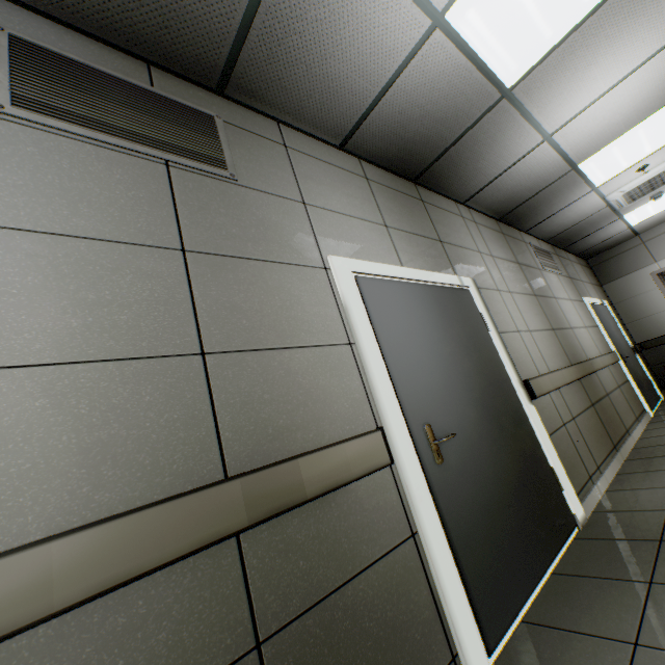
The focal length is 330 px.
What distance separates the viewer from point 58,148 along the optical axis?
51.7 inches

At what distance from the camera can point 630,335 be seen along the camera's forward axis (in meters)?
7.41

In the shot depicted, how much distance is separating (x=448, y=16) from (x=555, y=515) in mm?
3364

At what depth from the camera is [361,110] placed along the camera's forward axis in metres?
2.43

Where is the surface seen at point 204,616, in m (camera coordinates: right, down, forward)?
(-0.38, 0.85, 0.99)

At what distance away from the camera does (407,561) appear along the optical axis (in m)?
1.50

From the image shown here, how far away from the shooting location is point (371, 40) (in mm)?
2004

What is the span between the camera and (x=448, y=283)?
287 centimetres

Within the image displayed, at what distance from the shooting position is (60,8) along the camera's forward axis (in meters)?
1.50

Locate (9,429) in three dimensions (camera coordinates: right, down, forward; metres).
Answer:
(-0.88, 0.27, 0.91)

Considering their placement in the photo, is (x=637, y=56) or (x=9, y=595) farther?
(x=637, y=56)

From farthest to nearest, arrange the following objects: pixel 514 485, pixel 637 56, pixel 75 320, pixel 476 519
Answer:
pixel 637 56, pixel 514 485, pixel 476 519, pixel 75 320

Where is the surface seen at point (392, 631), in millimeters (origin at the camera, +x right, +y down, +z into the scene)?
(238, 1188, 1322)

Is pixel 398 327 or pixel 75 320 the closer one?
pixel 75 320

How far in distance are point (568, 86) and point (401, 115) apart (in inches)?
59.6

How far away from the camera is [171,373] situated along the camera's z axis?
4.00ft

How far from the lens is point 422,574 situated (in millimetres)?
1518

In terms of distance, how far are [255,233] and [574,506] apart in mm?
3068

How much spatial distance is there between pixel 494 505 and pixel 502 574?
339 mm

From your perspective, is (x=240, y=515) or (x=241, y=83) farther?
(x=241, y=83)

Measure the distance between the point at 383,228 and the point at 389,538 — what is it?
2.10 m

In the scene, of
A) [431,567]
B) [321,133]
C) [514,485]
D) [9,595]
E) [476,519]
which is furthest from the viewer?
[321,133]

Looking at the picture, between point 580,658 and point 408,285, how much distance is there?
2.10m
